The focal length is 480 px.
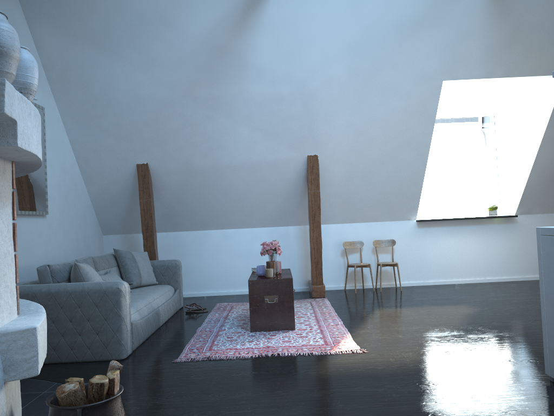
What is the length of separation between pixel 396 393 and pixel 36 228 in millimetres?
4048

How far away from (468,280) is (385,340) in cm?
353

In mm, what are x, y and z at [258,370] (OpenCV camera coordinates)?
(-127, 1135, 3360)

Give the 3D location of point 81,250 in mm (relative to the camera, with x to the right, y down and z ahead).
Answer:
(-2525, 548, 6194)

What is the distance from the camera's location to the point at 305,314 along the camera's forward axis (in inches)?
207

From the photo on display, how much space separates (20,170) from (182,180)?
12.7ft

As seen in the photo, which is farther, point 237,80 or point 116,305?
point 237,80

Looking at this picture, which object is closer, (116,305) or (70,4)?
(116,305)

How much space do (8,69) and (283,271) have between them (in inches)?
148

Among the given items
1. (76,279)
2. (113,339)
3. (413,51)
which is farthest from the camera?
(413,51)

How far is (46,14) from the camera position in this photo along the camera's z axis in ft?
16.5

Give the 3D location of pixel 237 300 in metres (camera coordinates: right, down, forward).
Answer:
(-0.53, 1.24, 6.40)

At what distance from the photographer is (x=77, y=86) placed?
5535 mm

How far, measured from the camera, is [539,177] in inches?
259

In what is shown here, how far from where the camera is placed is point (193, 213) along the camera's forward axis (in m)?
6.79

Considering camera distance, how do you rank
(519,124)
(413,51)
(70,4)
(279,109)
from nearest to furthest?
(70,4) → (413,51) → (279,109) → (519,124)

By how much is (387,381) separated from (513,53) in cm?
425

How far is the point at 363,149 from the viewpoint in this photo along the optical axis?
20.3 ft

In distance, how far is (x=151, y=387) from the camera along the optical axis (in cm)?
312

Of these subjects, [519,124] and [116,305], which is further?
[519,124]

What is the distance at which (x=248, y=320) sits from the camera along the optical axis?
16.7 ft

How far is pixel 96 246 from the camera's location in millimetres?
6720

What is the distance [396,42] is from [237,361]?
150 inches
